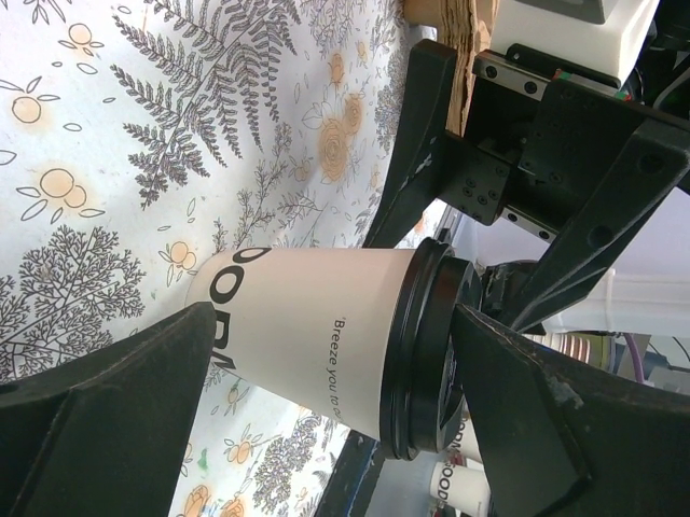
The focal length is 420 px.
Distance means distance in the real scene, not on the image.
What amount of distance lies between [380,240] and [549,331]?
0.341 meters

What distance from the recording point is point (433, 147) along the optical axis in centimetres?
22.5

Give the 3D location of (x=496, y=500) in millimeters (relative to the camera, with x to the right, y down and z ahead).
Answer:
(41, 61, 108)

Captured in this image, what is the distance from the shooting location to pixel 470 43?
36.8 centimetres

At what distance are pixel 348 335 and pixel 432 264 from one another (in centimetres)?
4.0

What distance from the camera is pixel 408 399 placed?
144 mm

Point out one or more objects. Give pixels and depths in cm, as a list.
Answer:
- lid (426, 355): 14.1 cm
- cup (313, 334): 16.0 cm

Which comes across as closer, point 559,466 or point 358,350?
point 559,466

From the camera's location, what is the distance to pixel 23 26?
5.12 inches

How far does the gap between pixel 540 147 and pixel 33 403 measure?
207 millimetres

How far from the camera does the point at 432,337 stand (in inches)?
5.58

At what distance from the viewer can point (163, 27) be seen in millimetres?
172

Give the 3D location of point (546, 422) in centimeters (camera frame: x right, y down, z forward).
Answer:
(4.1, 3.1, 8.2)

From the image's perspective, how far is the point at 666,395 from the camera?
0.237ft

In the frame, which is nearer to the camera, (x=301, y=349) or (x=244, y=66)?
(x=301, y=349)

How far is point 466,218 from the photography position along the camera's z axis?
73.4 centimetres

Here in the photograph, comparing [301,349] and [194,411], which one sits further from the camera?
[301,349]

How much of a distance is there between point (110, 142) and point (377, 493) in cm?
48.1
